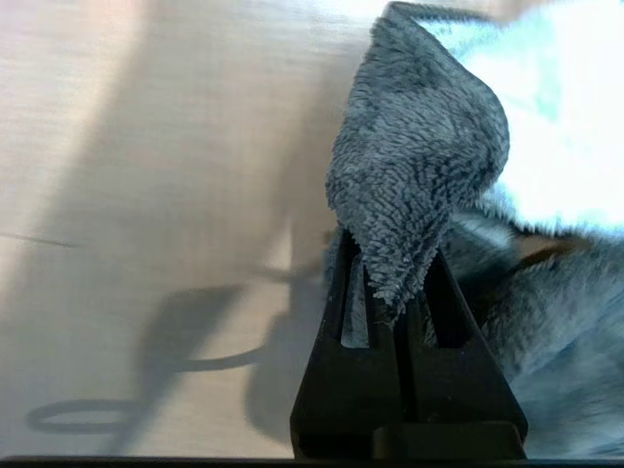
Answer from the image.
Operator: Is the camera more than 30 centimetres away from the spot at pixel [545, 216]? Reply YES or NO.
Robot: NO.
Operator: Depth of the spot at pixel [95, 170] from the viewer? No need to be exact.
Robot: Around 17 centimetres.
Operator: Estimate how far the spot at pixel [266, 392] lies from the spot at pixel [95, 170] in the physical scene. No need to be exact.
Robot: Looks like 12 centimetres.
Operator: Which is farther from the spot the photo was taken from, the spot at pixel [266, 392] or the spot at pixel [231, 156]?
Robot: The spot at pixel [266, 392] is further.
